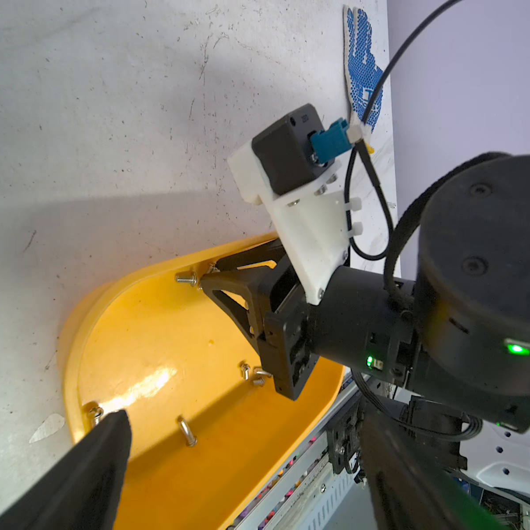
How far is the screw at (183, 280) displaced sideways from the gripper fingers? [millimeters]
Answer: left: 54 mm
What's the along-axis gap between the gripper tips and the screw at (183, 280)? [millimeters]
Answer: 145 mm
